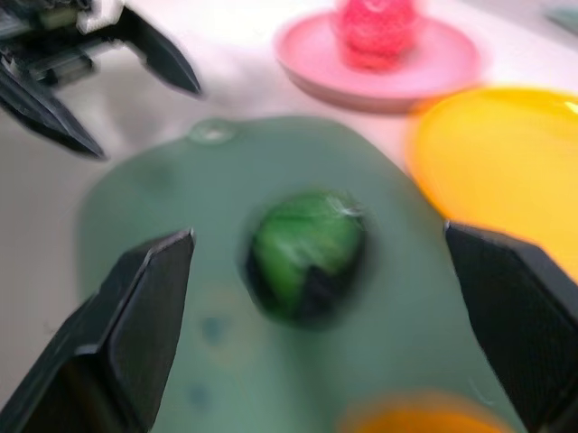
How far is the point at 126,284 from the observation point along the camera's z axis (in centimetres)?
6.6

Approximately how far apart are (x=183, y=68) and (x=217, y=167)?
68 millimetres

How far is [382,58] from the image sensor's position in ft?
1.093

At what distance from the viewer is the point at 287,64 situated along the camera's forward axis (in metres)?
0.334

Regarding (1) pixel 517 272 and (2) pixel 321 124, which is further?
(2) pixel 321 124

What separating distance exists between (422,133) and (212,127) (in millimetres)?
162

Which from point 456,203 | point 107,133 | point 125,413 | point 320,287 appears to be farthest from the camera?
point 107,133

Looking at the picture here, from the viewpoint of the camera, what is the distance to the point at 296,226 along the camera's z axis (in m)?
0.143

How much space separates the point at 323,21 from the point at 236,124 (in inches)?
8.12

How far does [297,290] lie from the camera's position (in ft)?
0.459

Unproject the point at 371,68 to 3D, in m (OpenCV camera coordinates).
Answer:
(0.084, -0.142, 0.341)

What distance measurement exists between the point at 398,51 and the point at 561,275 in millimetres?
323

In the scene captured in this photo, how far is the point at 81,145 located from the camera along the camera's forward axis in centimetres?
17.4

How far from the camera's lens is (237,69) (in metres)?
0.356

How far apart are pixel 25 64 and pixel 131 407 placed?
0.229m

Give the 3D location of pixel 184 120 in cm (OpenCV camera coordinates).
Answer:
(-8.2, -7.9, 29.4)

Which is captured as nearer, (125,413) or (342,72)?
(125,413)

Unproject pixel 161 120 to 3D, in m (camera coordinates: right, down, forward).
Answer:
(-0.102, -0.079, 0.294)

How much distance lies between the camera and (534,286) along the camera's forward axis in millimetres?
65

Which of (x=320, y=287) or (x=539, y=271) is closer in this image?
(x=539, y=271)

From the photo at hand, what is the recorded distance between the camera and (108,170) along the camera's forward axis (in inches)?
9.86

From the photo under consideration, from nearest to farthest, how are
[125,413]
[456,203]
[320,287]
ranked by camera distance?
[125,413], [320,287], [456,203]
